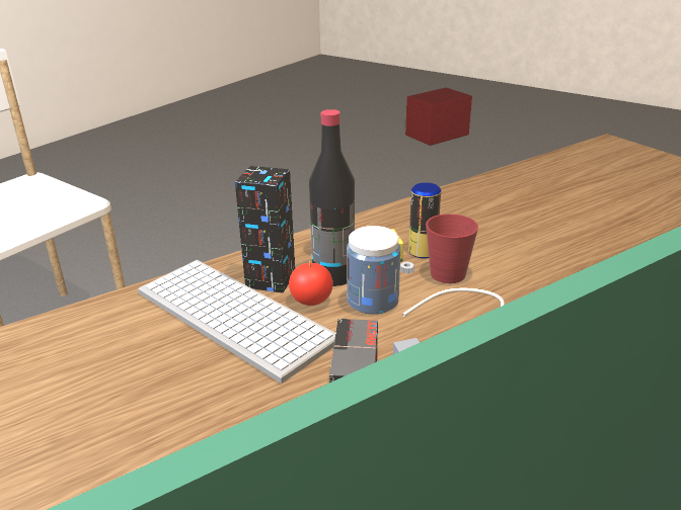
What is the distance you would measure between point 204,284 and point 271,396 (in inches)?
11.74

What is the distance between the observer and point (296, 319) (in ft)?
3.430

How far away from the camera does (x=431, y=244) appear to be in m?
1.138

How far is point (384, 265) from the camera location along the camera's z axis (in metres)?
1.034

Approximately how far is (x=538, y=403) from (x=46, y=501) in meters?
0.608

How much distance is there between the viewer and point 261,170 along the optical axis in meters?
1.093

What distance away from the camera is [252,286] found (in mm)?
1152

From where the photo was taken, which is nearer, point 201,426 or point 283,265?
point 201,426

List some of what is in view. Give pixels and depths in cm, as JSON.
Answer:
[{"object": "box", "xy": [266, 228], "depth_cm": 108.4}, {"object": "keyboard", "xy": [240, 319], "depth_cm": 104.7}, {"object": "bottle", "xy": [331, 201], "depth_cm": 107.8}, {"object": "cup", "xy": [450, 249], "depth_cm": 111.8}]

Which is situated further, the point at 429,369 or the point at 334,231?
the point at 334,231

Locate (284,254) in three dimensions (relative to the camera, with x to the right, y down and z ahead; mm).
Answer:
(-96, -1, 1121)

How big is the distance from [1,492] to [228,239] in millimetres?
1905

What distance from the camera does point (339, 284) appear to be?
1.160 metres

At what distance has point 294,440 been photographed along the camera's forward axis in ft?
1.023

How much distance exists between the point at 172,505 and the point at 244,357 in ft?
2.291

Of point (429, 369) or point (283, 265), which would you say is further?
point (283, 265)

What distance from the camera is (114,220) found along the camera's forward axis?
9.217ft

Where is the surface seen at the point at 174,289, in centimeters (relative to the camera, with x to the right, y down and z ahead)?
(-28.4, 6.0, 112.3)
